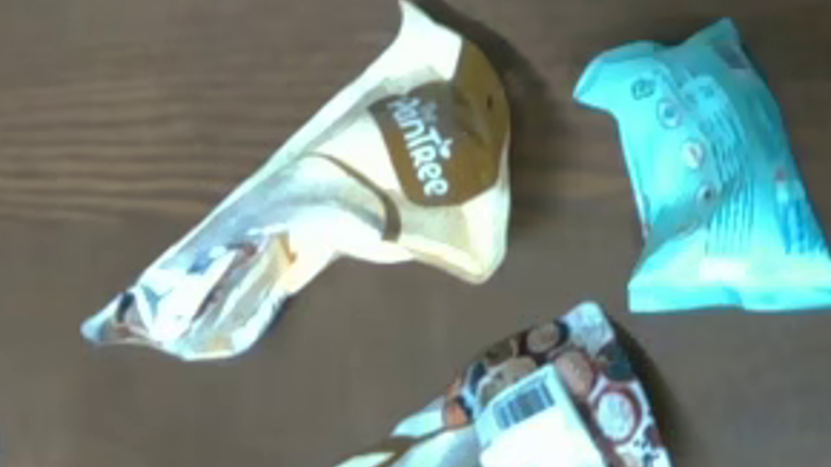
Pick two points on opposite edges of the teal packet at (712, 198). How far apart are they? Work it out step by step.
Actual size ≈ 10.2 cm
Edge pixels: (674, 48), (740, 306)
Apparent size = √((740 - 674)² + (306 - 48)²) = 266 px
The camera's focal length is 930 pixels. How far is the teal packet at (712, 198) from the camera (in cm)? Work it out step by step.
Depth = focal length · actual size / apparent size = 930 · 10.2 / 266 = 35.7 cm
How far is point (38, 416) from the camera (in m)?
0.453
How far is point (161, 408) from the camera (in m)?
0.433
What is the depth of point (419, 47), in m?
0.437
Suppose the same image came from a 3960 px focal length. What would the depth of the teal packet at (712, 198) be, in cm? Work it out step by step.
Depth = focal length · actual size / apparent size = 3960 · 10.2 / 266 = 151.8 cm
